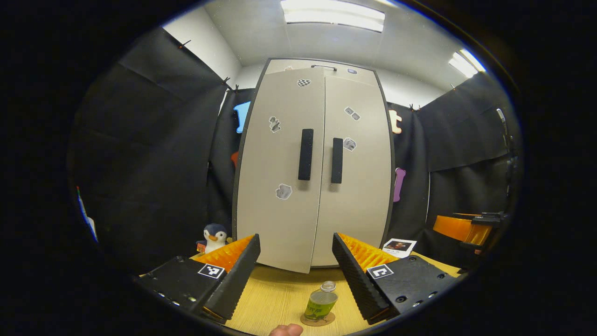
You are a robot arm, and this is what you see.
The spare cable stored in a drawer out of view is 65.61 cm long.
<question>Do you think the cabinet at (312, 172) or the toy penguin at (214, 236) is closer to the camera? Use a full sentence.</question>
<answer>Comparing how far the cabinet at (312, 172) and the toy penguin at (214, 236) are from the camera, the nearer is the cabinet.</answer>
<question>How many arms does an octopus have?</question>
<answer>An octopus has eight arms.</answer>
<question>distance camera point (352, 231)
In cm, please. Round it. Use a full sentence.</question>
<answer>Along the camera's viewing axis, point (352, 231) is 41 cm out.</answer>
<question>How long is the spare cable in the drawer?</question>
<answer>The spare cable is 65.61 cm long.</answer>
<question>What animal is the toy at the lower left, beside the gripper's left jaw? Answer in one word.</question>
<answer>Penguin</answer>
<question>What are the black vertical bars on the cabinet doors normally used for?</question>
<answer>They are handles used for pulling the doors open and shut.</answer>
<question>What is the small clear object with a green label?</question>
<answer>It is a small bottle.</answer>
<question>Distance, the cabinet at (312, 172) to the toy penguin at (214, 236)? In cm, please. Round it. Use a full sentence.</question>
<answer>The estimated distance from the toy penguin at (214, 236) to the cabinet at (312, 172) is 50 cm.</answer>
